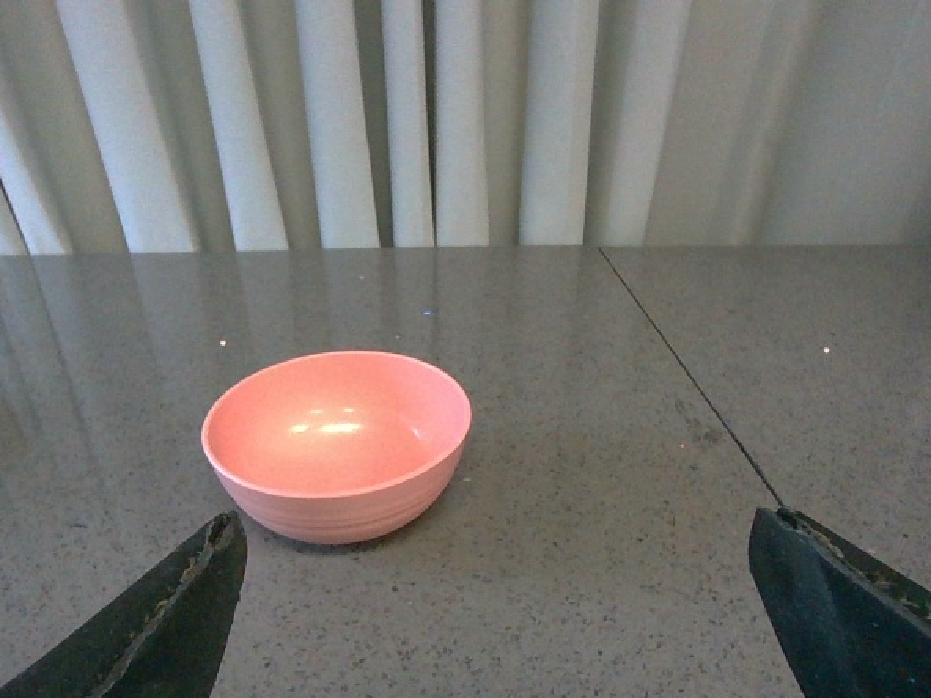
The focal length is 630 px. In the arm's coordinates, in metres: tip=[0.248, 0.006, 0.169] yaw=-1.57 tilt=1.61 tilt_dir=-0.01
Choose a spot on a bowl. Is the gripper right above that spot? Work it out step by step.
Bowl: pixel (337, 442)
Spot straight below the gripper: below the image
Error right in the image ≈ -0.069 m
Error up in the image ≈ 0.249 m
Image right, in the arm's axes = (cos(yaw), sin(yaw)) = (cos(-1.57), sin(-1.57)) = (0.001, -1.000)
Image up, in the arm's axes = (-sin(yaw), cos(yaw)) = (1.000, 0.001)
Move = error right × image right + error up × image up = -0.069 × (0.001, -1.000) + 0.249 × (1.000, 0.001) = (0.249, 0.069) m
Target = tip + move = (0.248, 0.006) + (0.249, 0.069) = (0.497, 0.075) m
Distance to move = √(0.249² + 0.069²) = 0.258 m
Lined up (within 0.02 m)? 0.258 ≥ 0.02, so no
